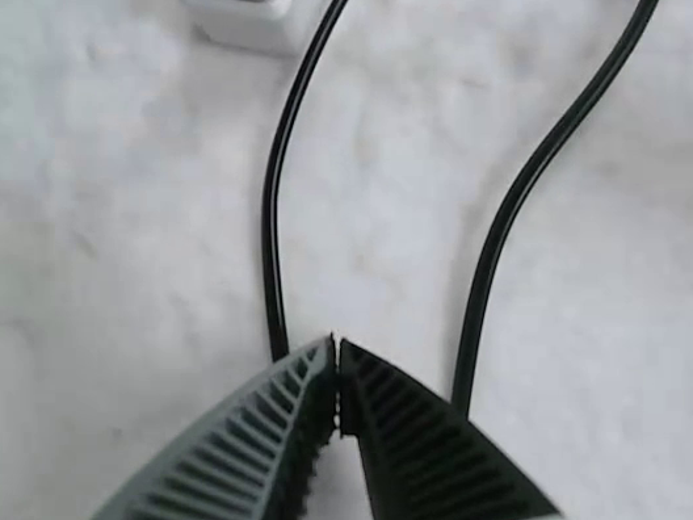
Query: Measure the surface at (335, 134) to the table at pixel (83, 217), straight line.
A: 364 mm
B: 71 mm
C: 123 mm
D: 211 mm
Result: B: 71 mm
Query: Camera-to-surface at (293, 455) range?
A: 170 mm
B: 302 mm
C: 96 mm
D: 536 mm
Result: C: 96 mm
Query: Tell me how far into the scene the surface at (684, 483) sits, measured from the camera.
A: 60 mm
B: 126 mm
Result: B: 126 mm
